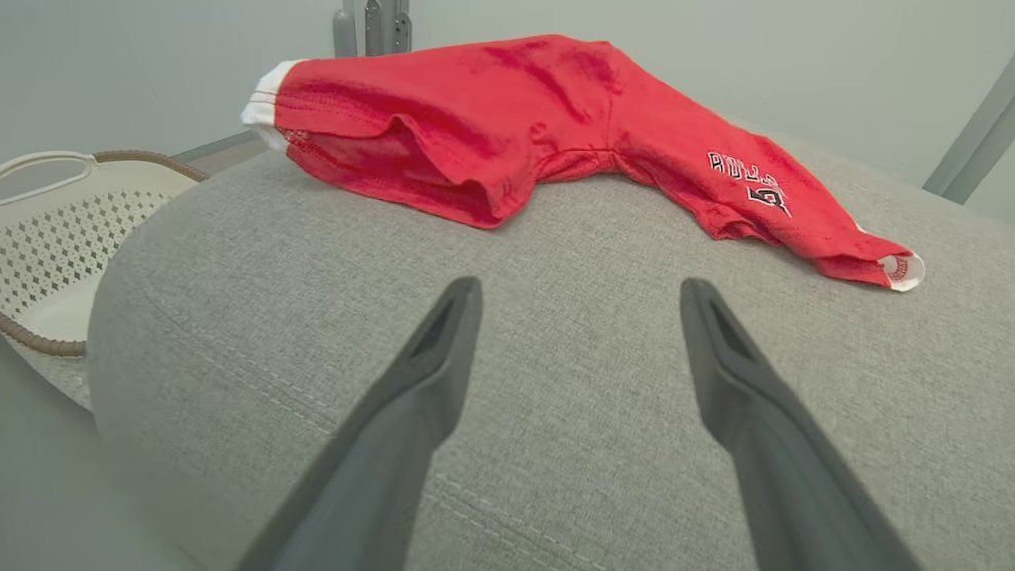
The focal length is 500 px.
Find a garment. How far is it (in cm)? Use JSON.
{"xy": [430, 128], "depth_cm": 25.2}
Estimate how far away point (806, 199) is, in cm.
31.1
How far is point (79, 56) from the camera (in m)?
0.546
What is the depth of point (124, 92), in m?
0.606
